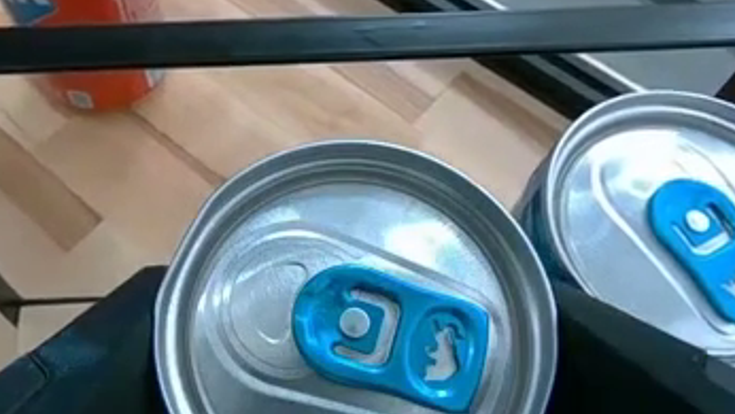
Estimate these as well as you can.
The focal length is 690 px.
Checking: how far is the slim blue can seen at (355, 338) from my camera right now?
0.088 meters
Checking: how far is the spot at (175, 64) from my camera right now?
0.127 meters
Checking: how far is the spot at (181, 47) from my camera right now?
0.127 meters
